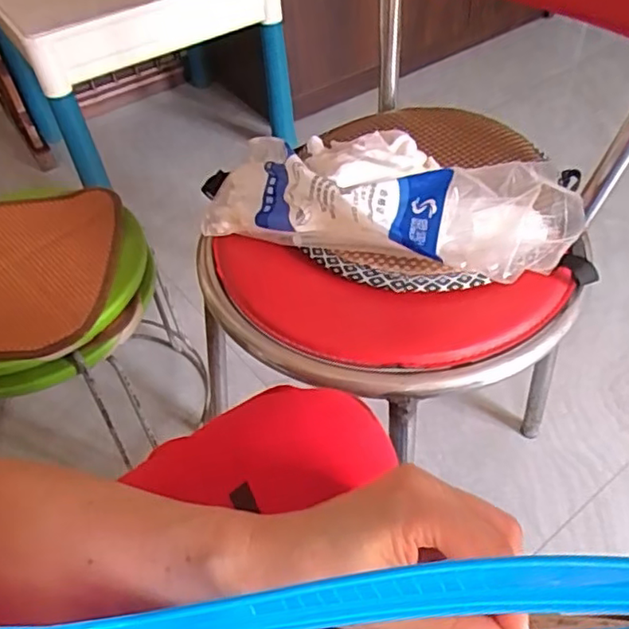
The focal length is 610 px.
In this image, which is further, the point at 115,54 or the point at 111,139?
the point at 111,139

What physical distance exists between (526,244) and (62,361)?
504 millimetres

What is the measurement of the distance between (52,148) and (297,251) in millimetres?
1195

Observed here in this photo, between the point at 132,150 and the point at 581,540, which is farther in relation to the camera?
the point at 132,150

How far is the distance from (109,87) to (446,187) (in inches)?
52.59

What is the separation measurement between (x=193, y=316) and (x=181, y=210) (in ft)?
1.12

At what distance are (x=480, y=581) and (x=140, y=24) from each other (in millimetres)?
1134

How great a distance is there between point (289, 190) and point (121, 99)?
130.0cm

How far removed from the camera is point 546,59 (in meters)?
1.68

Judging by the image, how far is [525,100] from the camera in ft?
5.62

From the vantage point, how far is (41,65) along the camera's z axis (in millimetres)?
1055

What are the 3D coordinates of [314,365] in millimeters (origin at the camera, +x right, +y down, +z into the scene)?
(0, 45, 543)

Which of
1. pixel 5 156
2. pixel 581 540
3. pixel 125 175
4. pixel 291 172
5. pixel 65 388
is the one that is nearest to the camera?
pixel 291 172

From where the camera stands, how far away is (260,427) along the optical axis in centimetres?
39.0

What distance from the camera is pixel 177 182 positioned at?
1430mm

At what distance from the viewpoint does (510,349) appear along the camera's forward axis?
1.753ft

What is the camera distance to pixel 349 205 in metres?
0.52

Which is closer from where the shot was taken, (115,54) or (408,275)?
(408,275)

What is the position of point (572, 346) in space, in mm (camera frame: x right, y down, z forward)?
(434, 54, 1028)

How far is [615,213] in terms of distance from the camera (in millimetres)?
1273

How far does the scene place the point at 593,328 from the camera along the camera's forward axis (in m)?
1.05

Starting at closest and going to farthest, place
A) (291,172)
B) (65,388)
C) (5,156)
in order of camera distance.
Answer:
(291,172), (65,388), (5,156)

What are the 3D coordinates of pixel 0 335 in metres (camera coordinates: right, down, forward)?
(-0.333, 0.022, 0.647)
